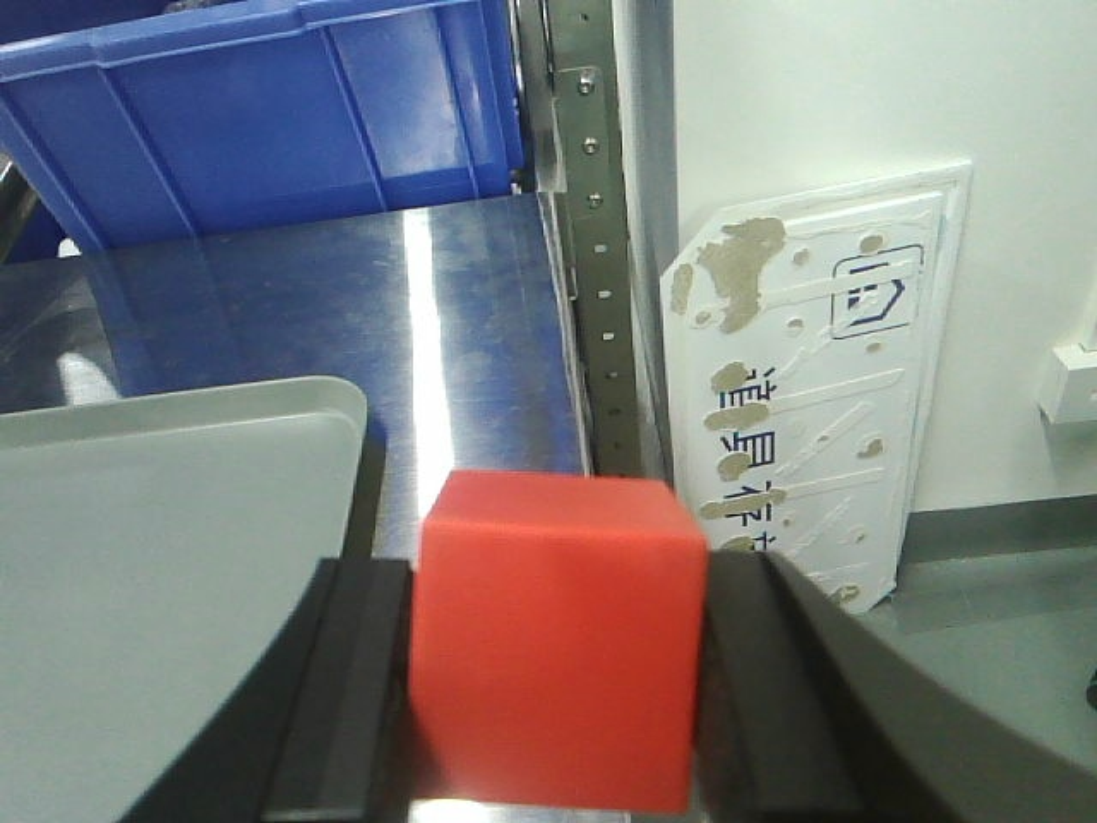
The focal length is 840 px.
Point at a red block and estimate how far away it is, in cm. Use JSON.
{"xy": [557, 671], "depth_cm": 9.4}
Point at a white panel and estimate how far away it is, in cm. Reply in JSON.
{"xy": [823, 414], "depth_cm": 99.3}
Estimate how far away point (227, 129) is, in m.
0.555
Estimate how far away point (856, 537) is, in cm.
113.3
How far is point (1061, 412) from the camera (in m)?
1.005
